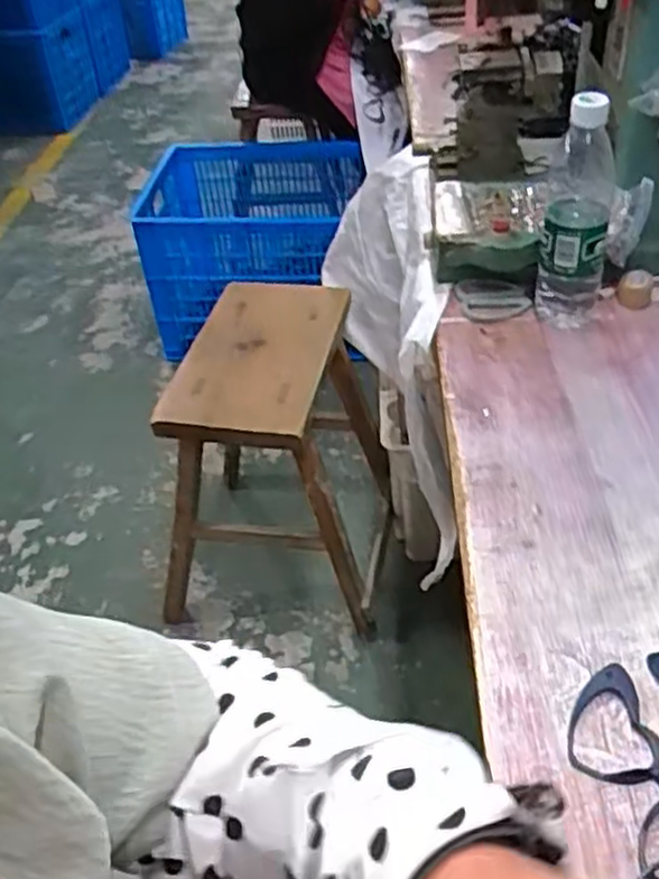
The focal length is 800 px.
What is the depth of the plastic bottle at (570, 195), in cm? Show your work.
Endpoints: (595, 90), (563, 327)
Real size ≈ 23.8 cm
Size in the image = sqrt((595 - 563)^2 + (327 - 90)^2) = 239 px
Depth = focal length * real size / size in the image = 800 * 23.8 / 239 = 79.7 cm
